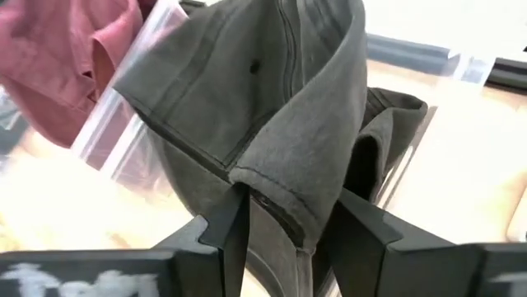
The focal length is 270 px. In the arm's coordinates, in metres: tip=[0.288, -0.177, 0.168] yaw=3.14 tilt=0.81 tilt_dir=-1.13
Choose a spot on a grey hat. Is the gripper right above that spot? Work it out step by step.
Grey hat: pixel (280, 194)
Spot straight below the gripper: (288, 192)
Offset right in the image ≈ 0.006 m (measured parallel to the ground, though from here the point appears left of the landing spot)
Offset up in the image ≈ -0.005 m
Image right, in the arm's axes = (cos(yaw), sin(yaw)) = (cos(3.14), sin(3.14)) = (-1.000, 0.002)
Image up, in the arm's axes = (-sin(yaw), cos(yaw)) = (-0.002, -1.000)
Move = offset right × image right + offset up × image up = 0.006 × (-1.000, 0.002) + (-0.005) × (-0.002, -1.000) = (-0.006, 0.005) m
Goal = tip + move = (0.288, -0.177) + (-0.006, 0.005) = (0.282, -0.172) m
Distance to move = √((-0.006)² + 0.005²) = 0.008 m
Lined up (within 0.02 m)? 0.008 < 0.02, so yes
